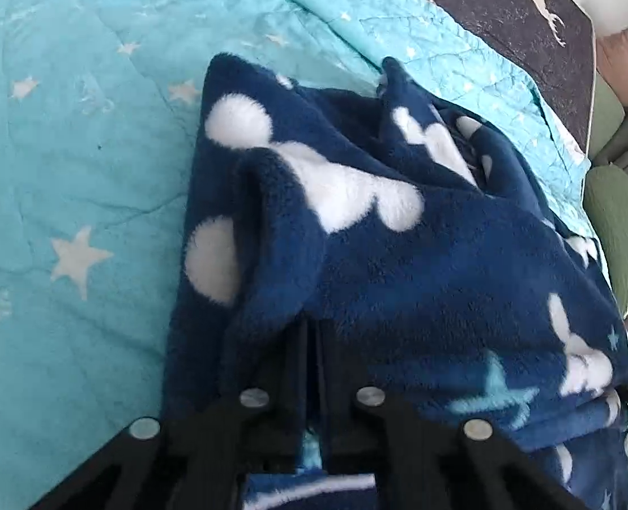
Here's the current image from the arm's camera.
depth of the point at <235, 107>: 5.2 inches
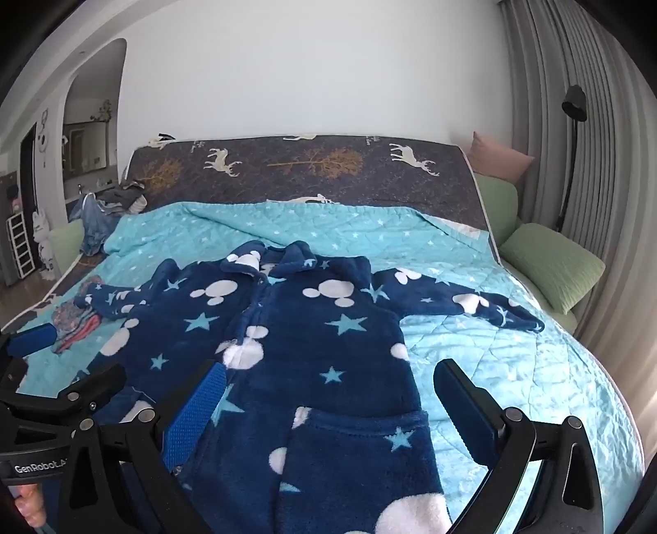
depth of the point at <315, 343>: 11.9 inches
